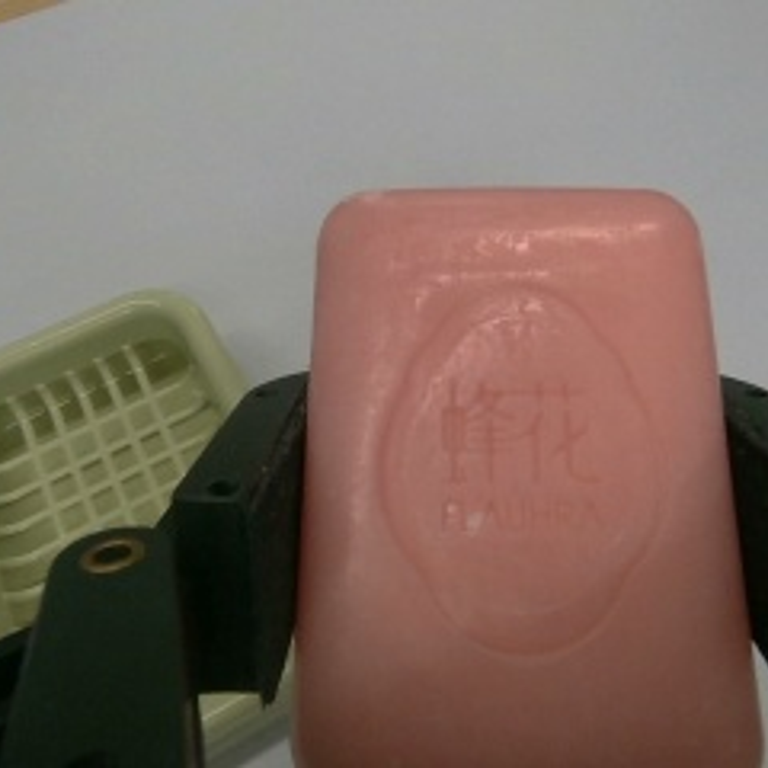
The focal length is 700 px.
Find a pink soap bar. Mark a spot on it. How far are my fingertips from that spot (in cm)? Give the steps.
Where the fingertips would meet: at (488, 430), depth ≈ 11.4 cm
Pink soap bar: at (526, 625), depth ≈ 7.5 cm
Forward = object depth - fingertip depth = 7.5 - 11.4 = -3.9 cm
Right of the fingertips ≈ 0.1 cm
Down from the fingertips ≈ 1.9 cm
Straight-line distance = sqrt(forward^2 + right^2 + down^2) = sqrt((-3.9)^2 + 0.1^2 + 1.9^2) = 4.3 cm
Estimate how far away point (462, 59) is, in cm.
30.1
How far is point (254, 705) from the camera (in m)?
0.160
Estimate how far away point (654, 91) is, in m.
0.291
